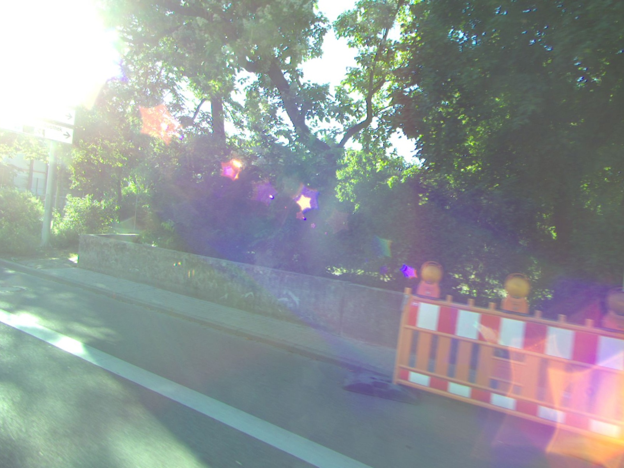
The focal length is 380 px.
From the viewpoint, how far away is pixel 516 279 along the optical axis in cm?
638

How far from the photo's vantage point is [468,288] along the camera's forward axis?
21.3ft

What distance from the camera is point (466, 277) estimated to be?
6463mm

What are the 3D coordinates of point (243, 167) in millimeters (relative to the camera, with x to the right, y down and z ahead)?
(-1762, -1666, 10197)

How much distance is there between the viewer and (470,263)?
618cm

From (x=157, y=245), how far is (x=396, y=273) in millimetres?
5880

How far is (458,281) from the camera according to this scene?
638cm

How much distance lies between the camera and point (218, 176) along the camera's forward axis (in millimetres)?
9796

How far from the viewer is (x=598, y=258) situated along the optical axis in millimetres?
5307

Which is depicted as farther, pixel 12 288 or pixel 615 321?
pixel 12 288

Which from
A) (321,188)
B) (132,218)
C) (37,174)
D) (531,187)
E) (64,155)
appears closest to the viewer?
(531,187)

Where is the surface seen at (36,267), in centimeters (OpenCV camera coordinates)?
(-631, 75, 931)

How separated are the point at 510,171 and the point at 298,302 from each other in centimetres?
437

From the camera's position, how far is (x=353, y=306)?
18.7 feet

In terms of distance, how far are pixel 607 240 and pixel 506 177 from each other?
1837mm

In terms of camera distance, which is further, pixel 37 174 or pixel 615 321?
pixel 37 174

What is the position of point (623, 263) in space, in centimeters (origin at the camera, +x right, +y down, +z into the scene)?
(439, 39, 512)

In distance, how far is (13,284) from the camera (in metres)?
7.61

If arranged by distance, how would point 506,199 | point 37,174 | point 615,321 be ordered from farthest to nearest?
point 37,174
point 506,199
point 615,321

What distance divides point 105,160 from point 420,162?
13.2 meters

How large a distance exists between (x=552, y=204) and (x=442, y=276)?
11.2ft

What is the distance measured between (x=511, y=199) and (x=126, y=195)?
38.3 metres

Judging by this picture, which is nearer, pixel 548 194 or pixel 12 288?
pixel 548 194
